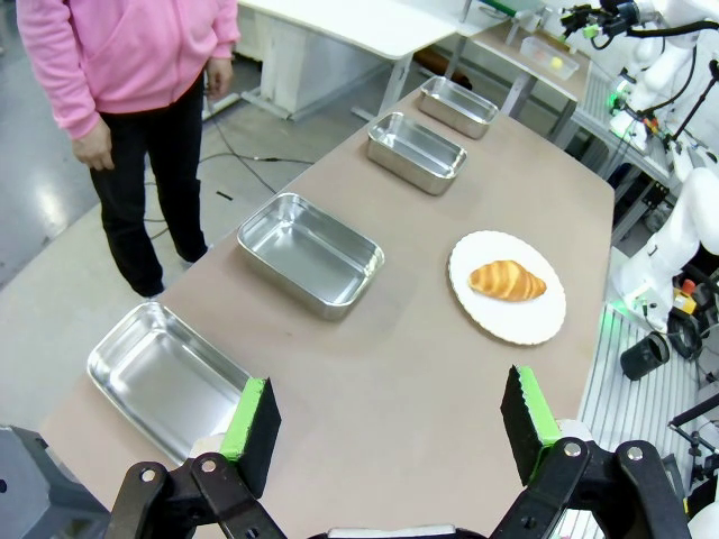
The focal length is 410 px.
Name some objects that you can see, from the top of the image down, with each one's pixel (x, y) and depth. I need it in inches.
clear plastic container: [560, 64]; 59.6 in
rectangular metal tray: [467, 112]; 34.1 in
rectangular metal tray: [400, 144]; 32.0 in
rectangular metal tray: [299, 247]; 23.4 in
croissant: [501, 280]; 24.1 in
white plate: [533, 322]; 24.2 in
black cup: [652, 352]; 29.6 in
rectangular metal tray: [175, 387]; 17.4 in

